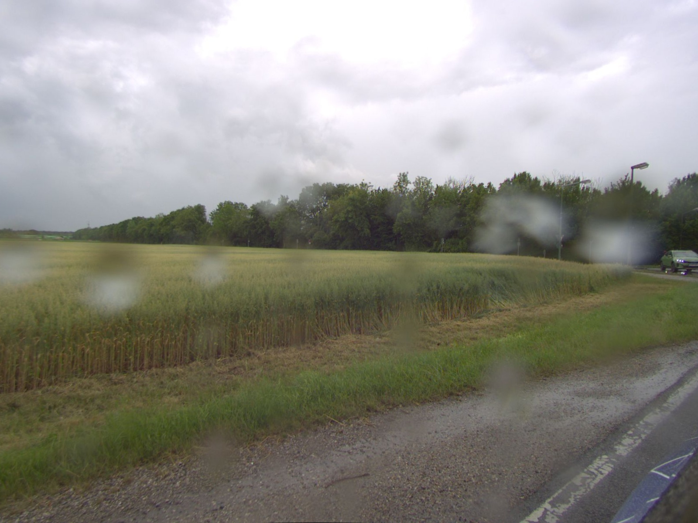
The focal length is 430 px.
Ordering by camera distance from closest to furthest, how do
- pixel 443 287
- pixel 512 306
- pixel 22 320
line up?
pixel 22 320, pixel 443 287, pixel 512 306

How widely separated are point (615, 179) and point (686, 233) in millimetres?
19523

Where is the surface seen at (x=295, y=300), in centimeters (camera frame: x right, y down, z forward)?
(-97, 68, 777)

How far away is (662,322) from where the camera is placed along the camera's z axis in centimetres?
888

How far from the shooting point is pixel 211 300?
6.81 m

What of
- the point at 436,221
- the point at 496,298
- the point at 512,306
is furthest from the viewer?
the point at 436,221

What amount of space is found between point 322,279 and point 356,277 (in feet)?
4.12

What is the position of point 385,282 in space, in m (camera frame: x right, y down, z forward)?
(0.81, 0.46, 9.83)

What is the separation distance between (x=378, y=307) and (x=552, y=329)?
3.39 m

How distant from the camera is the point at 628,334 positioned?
302 inches

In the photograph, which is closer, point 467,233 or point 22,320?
point 22,320

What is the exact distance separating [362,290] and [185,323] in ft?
11.5

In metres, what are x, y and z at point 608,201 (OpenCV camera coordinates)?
(31.73, -7.17, 55.69)

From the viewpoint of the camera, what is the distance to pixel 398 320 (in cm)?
965

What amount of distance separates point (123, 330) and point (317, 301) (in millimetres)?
3675

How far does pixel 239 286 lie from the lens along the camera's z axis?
794cm

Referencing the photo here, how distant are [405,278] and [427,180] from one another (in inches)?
2866

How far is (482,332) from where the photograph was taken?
28.4 feet

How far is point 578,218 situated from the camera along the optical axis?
2229 inches

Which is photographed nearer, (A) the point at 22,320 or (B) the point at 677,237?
(A) the point at 22,320

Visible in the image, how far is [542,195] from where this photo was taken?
6010cm

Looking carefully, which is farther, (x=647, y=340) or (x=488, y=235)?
(x=488, y=235)

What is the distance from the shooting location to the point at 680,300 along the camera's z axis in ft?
41.7
